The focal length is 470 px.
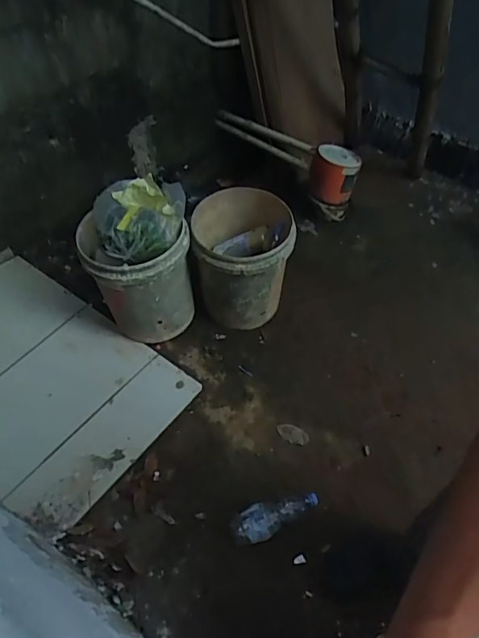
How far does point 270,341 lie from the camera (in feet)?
5.393

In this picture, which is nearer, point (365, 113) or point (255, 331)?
point (255, 331)

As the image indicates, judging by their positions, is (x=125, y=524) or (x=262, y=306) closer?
(x=125, y=524)

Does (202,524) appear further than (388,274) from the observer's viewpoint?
No

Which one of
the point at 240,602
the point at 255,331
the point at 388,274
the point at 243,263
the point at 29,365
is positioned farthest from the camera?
the point at 388,274

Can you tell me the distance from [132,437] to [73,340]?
0.413m

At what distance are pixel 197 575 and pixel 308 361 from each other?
72.5 centimetres

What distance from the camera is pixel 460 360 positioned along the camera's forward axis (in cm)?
160.6

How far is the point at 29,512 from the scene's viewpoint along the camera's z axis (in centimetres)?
125.6

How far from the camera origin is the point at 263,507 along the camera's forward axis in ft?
4.008

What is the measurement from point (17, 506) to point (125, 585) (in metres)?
0.361

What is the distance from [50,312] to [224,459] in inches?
36.02

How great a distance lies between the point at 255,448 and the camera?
139.9cm

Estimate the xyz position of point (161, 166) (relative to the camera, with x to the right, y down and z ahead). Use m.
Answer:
(-0.370, -0.726, 2.223)

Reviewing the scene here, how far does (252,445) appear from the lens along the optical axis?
4.609ft

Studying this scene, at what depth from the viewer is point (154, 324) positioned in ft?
4.995

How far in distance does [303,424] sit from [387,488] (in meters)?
0.295

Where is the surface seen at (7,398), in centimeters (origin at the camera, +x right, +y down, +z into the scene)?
(-72.4, 24.8, 146.1)

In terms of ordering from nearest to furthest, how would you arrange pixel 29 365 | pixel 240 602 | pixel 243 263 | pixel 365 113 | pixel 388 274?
pixel 240 602, pixel 243 263, pixel 29 365, pixel 388 274, pixel 365 113

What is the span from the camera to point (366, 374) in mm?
1545

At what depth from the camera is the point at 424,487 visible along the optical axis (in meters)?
1.303

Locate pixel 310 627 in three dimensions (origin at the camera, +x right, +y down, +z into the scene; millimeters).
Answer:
(172, 743, 1127)

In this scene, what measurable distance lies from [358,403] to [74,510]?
88.8cm
